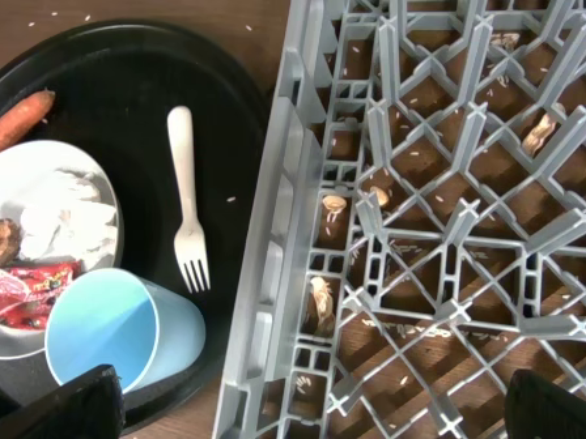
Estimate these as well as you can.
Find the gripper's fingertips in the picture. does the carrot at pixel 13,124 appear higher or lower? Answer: The carrot at pixel 13,124 is higher in the picture.
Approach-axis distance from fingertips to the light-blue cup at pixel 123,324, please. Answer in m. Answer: About 0.180 m along the axis.
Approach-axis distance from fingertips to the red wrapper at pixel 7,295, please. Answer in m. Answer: About 0.228 m along the axis.
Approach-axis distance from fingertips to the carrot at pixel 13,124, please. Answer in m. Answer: About 0.320 m along the axis.
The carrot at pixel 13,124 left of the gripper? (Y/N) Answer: Y
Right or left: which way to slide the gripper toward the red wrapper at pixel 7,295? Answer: The answer is left.
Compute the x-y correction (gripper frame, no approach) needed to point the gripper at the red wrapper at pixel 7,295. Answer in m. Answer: To center the red wrapper at pixel 7,295 on the tool axis, the gripper moves 0.255 m to the left and 0.123 m down.
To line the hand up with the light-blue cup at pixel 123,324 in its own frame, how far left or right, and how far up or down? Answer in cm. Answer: It's 13.5 cm to the left and 11.6 cm down.
